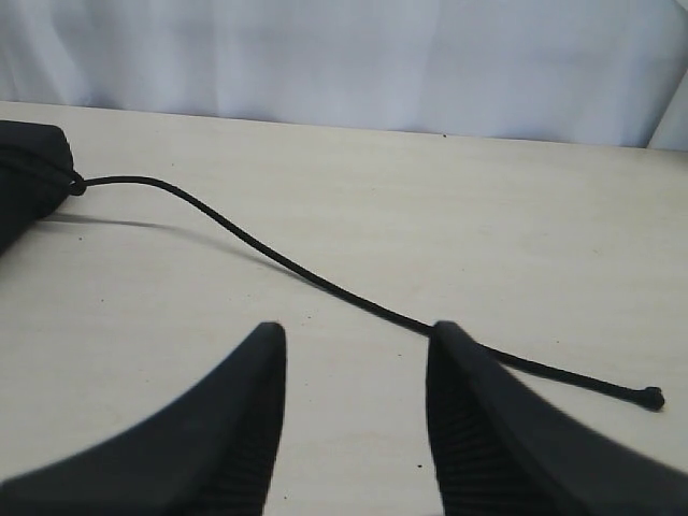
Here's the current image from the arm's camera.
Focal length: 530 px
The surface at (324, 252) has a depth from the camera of 47.6 cm.
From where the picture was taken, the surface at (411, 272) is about 46.0 cm away.
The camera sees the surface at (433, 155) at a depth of 66.2 cm.
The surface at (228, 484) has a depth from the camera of 6.8 cm.
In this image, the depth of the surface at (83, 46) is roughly 66.2 cm.
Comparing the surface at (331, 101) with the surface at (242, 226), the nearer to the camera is the surface at (242, 226).
